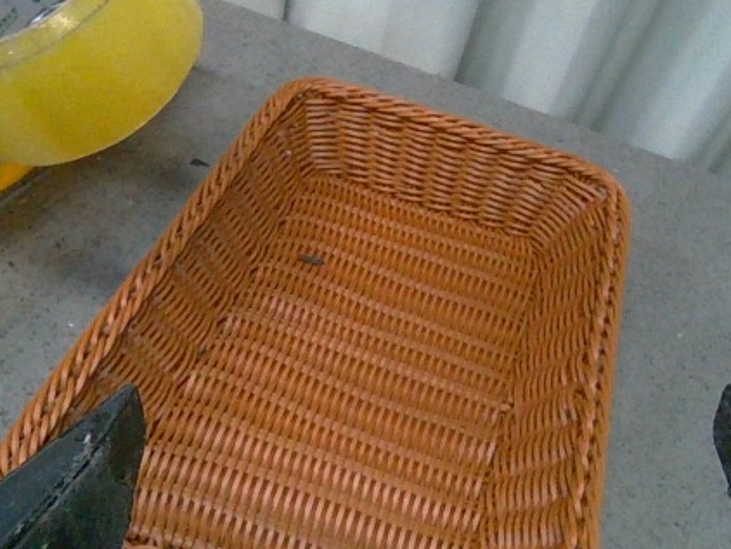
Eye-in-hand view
Q1. Which is farther out, the spot at (x=293, y=530) or the empty basket @ (x=378, y=328)?
A1. The empty basket @ (x=378, y=328)

Q2. Which is farther out, the tape @ (x=85, y=52) or the spot at (x=241, y=442)?
A2. The spot at (x=241, y=442)

Q3. Which is farther out, the spot at (x=324, y=272) or the spot at (x=304, y=75)?
A3. The spot at (x=304, y=75)

Q4. Which is farther out, the spot at (x=716, y=49) or the spot at (x=241, y=14)?
A4. The spot at (x=241, y=14)

Q5. What depth would a depth sensor at the camera report for the spot at (x=298, y=312)?
A5. 40.6cm

Q6. how far is the empty basket @ (x=378, y=328) from the spot at (x=324, y=272) in real life
A6. 5.1cm

Q7. Say how far the tape @ (x=85, y=52) is from the spot at (x=716, y=49).
A7. 49.7cm

